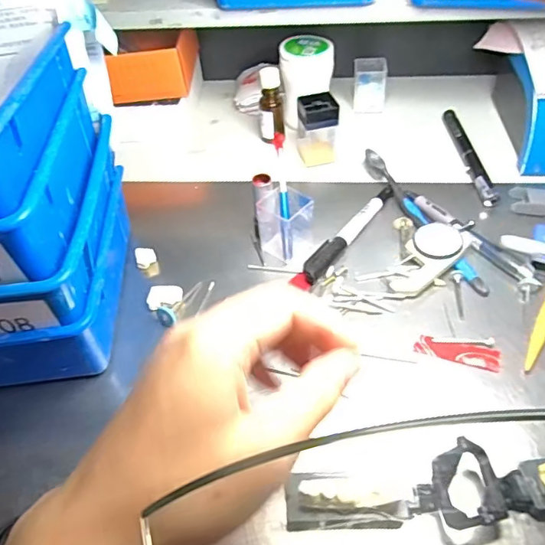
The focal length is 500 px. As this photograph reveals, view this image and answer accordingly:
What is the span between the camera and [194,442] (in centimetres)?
17.6

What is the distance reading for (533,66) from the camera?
0.445 metres

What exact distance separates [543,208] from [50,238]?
15.11 inches

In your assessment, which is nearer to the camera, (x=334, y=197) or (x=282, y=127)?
(x=282, y=127)

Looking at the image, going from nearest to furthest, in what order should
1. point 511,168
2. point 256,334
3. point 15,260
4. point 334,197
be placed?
point 256,334 → point 15,260 → point 511,168 → point 334,197

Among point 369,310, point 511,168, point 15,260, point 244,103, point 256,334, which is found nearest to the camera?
point 256,334

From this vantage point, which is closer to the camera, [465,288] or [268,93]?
[465,288]

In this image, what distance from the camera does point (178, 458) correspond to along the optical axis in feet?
0.568

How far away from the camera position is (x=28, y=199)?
0.825 ft

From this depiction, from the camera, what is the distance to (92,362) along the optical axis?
32.5cm

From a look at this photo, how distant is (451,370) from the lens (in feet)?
1.081

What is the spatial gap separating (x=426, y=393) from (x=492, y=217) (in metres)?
0.205

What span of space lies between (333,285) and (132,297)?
15.8cm

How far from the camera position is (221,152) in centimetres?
54.3

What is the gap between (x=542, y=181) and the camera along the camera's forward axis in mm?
461

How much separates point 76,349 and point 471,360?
0.256 metres

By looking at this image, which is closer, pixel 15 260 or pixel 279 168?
pixel 15 260

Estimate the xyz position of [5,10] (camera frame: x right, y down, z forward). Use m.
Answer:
(-0.172, -0.169, 0.321)

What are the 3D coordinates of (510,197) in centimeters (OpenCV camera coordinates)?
(20.9, -6.6, 43.8)

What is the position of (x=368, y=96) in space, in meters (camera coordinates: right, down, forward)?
(0.105, -0.193, 0.546)

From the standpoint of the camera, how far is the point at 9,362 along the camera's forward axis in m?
0.313

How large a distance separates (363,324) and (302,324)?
0.157 m

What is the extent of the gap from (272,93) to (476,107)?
237 mm
